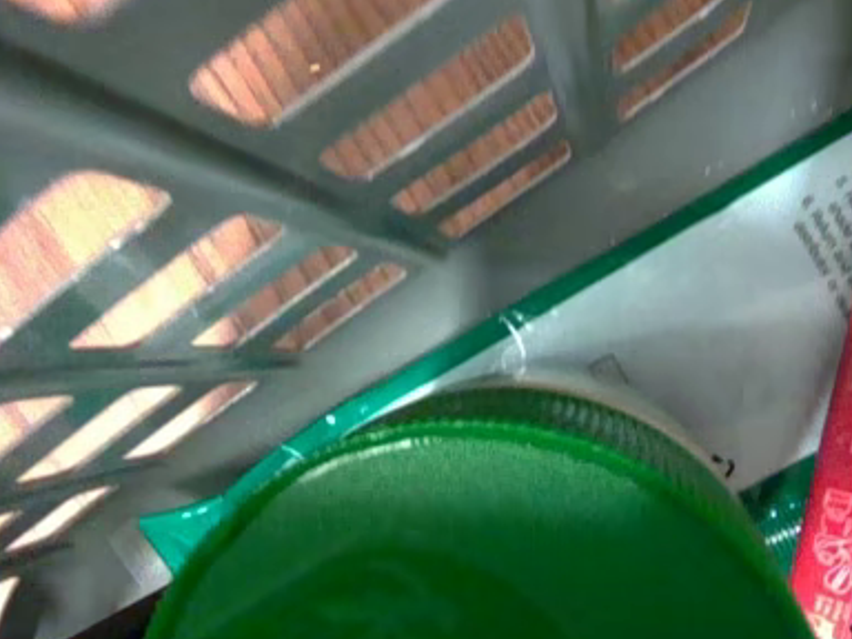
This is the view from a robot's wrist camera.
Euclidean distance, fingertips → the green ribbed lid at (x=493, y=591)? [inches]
1.5in
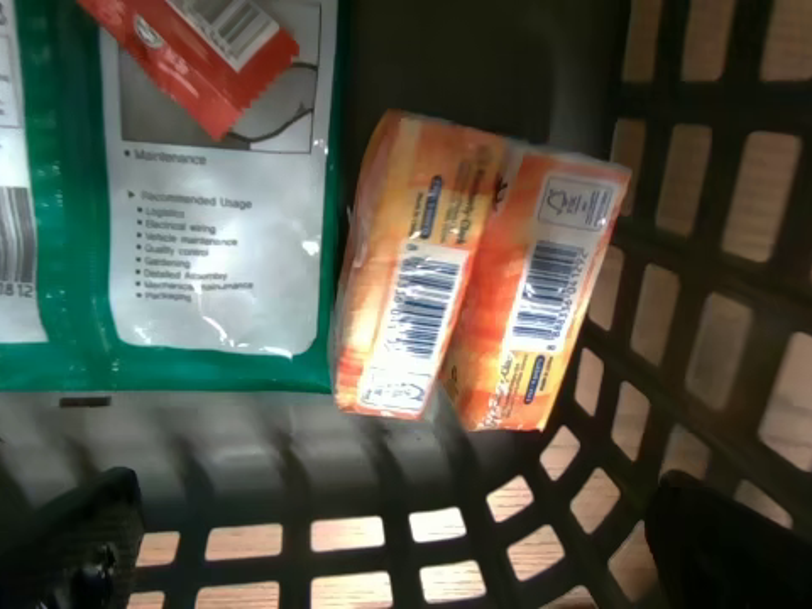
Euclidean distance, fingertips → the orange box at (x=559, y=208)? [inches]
3.1in
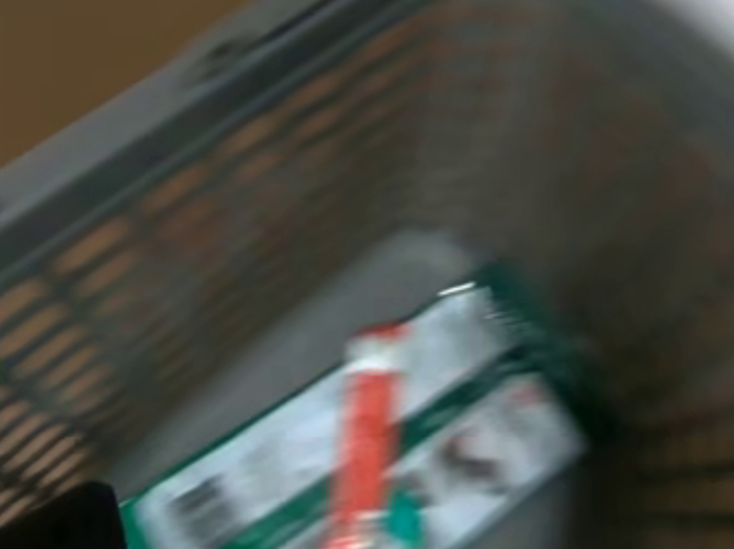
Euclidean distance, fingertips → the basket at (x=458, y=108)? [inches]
12.4in
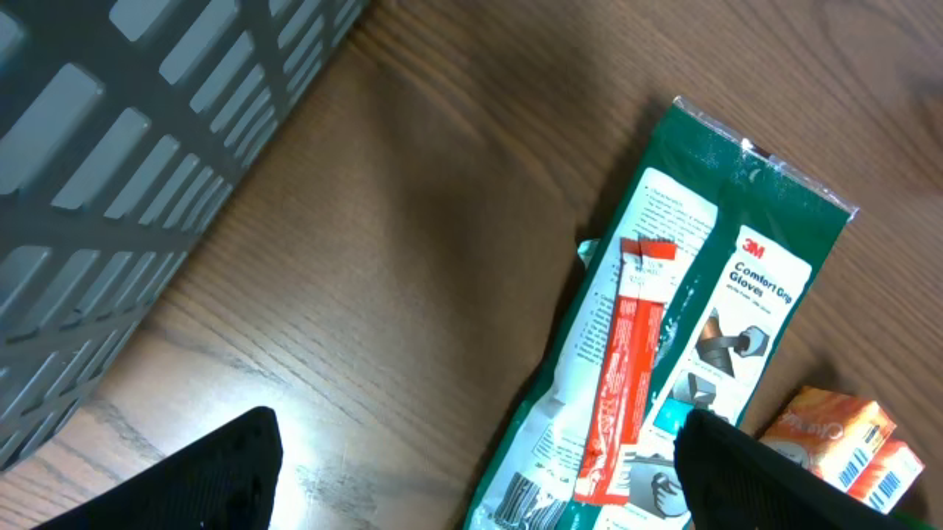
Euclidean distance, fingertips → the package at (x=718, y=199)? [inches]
9.5in
